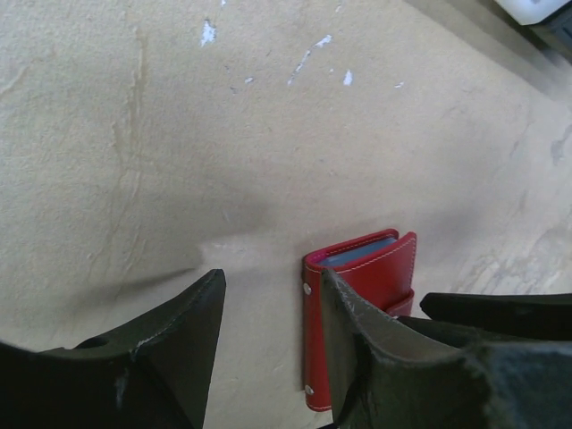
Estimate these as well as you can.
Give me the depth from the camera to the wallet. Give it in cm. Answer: 18.9 cm
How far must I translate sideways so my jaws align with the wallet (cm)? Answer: right 5.5 cm
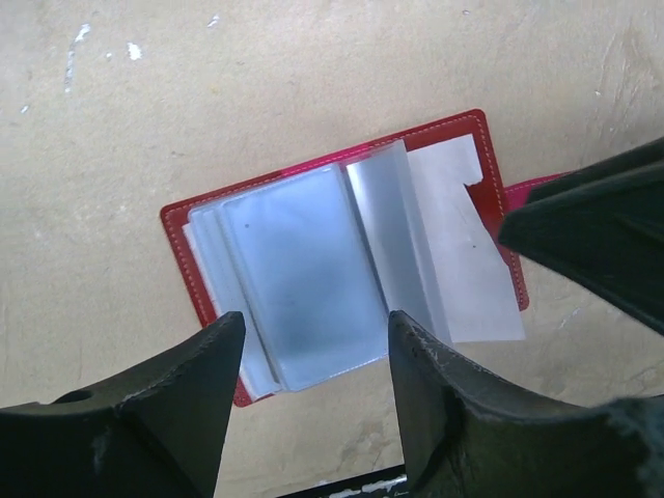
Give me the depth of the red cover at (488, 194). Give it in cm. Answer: 20.3 cm
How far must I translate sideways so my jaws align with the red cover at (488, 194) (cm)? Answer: right 8.5 cm
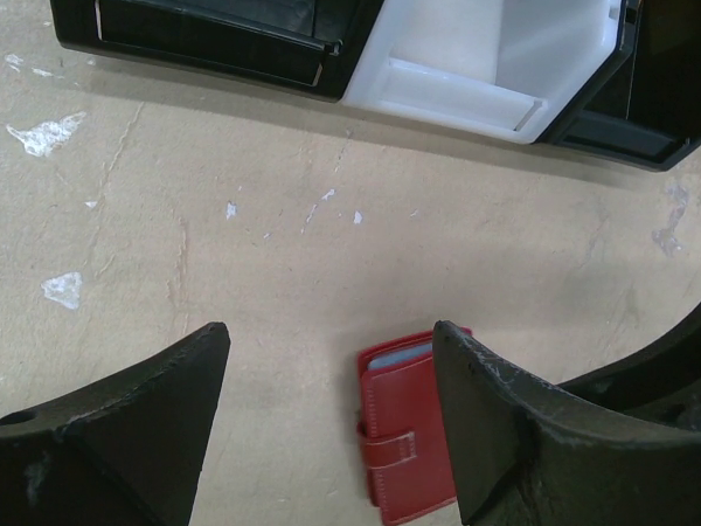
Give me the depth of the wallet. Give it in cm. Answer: 25.8 cm
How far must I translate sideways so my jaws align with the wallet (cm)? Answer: right 3.5 cm
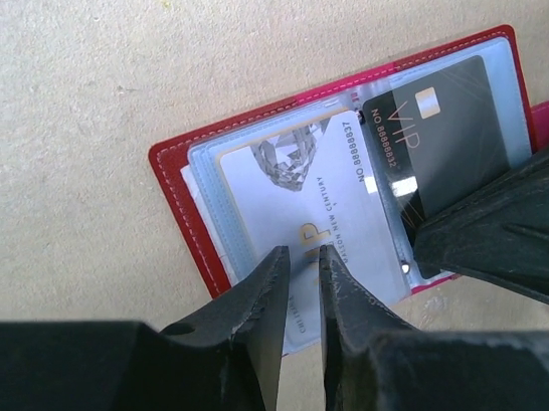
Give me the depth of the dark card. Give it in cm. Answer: 16.0 cm
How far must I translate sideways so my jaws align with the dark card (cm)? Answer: right 5.4 cm
